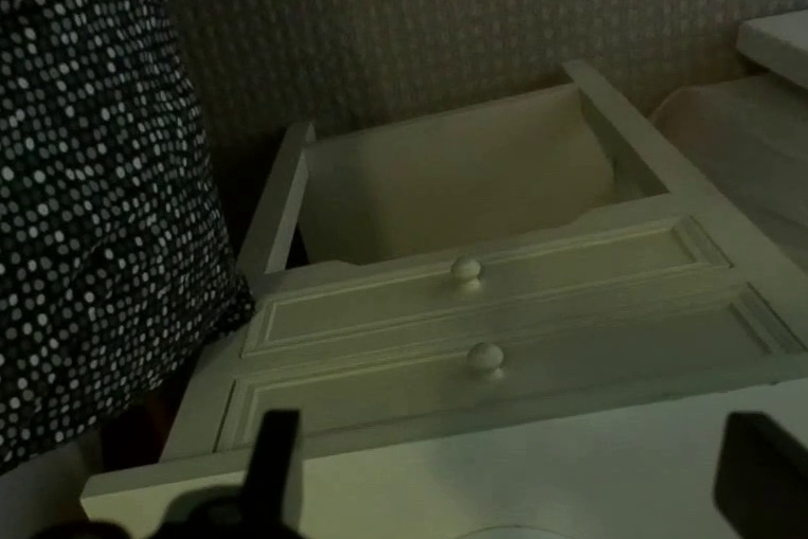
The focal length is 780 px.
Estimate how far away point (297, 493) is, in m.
0.15
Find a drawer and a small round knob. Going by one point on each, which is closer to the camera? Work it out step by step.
Drawer: pixel (707, 330), depth ~ 40.5 cm
Small round knob: pixel (467, 267), depth ~ 49.4 cm
Comparison: 40.5 < 49.4
Answer: drawer
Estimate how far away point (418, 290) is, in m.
0.52
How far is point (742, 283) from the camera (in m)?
0.43
